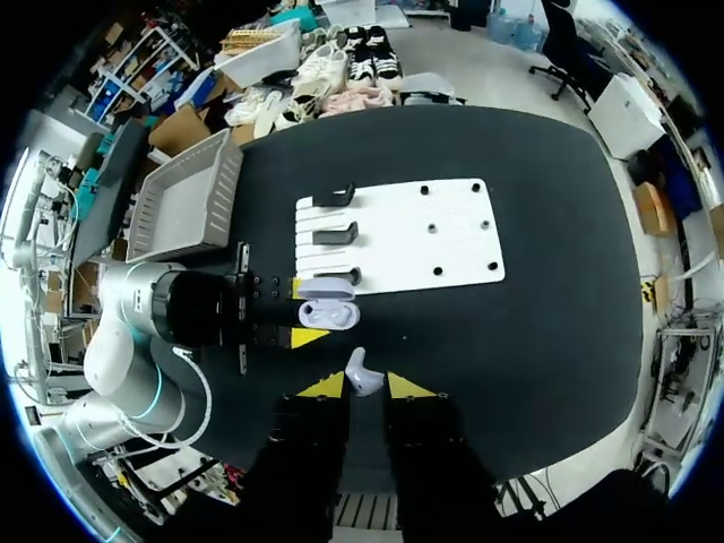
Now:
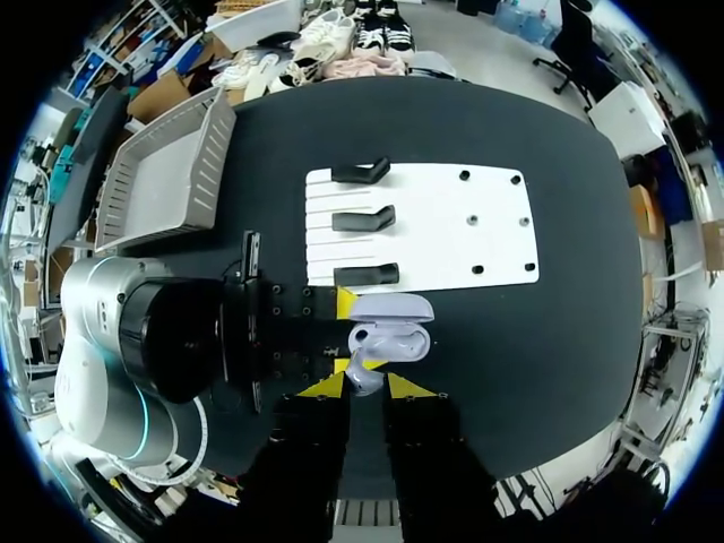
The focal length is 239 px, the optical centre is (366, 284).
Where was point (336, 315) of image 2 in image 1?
[292, 295]
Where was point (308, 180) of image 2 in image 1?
[297, 206]
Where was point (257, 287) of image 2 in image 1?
[245, 279]
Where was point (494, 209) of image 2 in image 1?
[453, 217]
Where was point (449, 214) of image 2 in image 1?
[411, 225]
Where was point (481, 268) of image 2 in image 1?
[440, 270]
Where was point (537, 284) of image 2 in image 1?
[503, 283]
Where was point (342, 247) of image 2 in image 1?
[322, 258]
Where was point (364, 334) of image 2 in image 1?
[310, 309]
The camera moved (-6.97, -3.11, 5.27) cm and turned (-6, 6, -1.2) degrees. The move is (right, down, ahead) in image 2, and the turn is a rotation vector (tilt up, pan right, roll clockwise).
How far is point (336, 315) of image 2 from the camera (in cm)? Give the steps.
In image 1: (292, 295)
Lens distortion: small
With the camera's turn undone = (292, 295) rotated by (6, -6, 1.2) degrees = (263, 268)
Shift in x = 263 - 336 = -73 px
Pixels from centre = 263 - 366 = -103 px
Depth = (focal length * move right - pixels from centre * move ahead) / shift = (239 * (-6.97) - (-103) * 5.27) / (-73) = (-1665.83 - (-542.81)) / (-73) = -1123.02 / (-73) = 15.4 cm
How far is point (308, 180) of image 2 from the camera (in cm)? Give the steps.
In image 1: (297, 206)
Lens distortion: too large to triangulate
Depth by eye ≈ 27.7 cm
